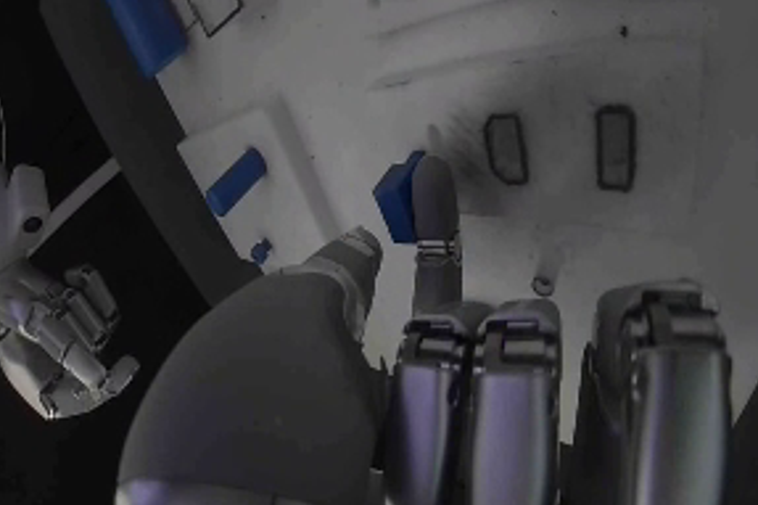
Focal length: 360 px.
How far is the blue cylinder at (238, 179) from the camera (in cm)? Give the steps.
Physical span ≈ 3.8 cm
Opposite edges: (211, 209), (260, 157)
Span in the image = √((260 - 211)² + (209 - 157)²) = 71 px
Depth = focal length · physical span / span in the image = 360 · 3.8 / 71 = 19.3 cm
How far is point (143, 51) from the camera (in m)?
0.18
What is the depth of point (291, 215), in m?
0.23
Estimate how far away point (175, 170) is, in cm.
37.7
